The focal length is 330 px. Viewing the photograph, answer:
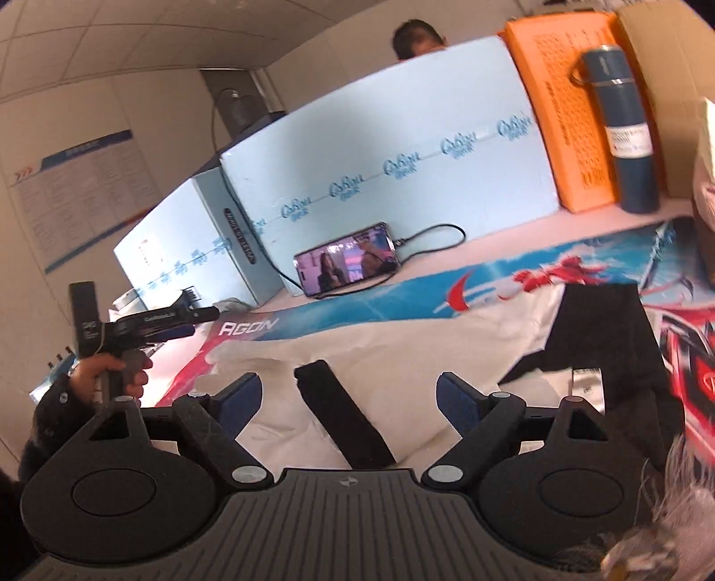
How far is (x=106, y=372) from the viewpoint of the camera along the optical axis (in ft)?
0.948

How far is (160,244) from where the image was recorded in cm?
66.6

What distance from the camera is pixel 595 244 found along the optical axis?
0.304 metres

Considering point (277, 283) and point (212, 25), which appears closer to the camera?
point (277, 283)

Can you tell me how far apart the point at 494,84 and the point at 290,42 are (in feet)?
13.957

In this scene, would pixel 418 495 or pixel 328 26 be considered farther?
pixel 328 26

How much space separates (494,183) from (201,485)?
0.490 metres

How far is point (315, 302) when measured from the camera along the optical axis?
0.520 metres

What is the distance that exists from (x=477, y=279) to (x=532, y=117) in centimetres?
26.0

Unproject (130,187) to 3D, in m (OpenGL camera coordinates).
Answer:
(-1.697, 0.871, -2.129)

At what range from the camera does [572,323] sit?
8.26 inches

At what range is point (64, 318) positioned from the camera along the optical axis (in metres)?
1.566

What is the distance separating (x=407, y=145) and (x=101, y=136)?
2.708 m

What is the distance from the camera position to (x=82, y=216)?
1756 millimetres

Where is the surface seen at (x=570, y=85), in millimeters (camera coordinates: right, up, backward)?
(308, 290, -309)

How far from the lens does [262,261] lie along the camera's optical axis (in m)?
0.643

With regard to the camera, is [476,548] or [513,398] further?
[513,398]

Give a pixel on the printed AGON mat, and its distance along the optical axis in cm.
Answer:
[402, 299], 40.2 cm
